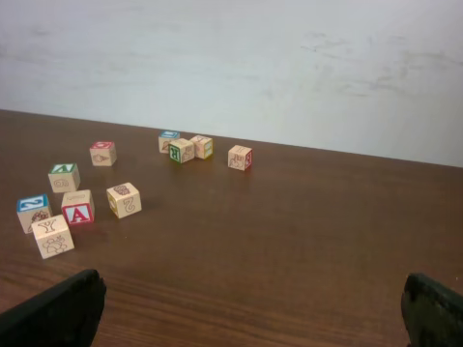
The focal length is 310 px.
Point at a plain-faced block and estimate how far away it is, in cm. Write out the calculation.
Position in the image: (124, 198)
Edges: (119, 184), (129, 214)
Size in pixels = √((129 − 119)² + (214 − 184)²) = 32 px
Actual size ≈ 4.1 cm
Distance = focal length × actual size / size in pixels = 310 × 4.1 / 32 = 39.7 cm
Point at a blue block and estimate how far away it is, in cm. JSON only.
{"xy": [33, 211], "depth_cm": 35.0}
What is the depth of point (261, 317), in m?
0.281
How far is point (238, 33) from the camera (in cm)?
55.1
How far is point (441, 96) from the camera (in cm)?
54.1
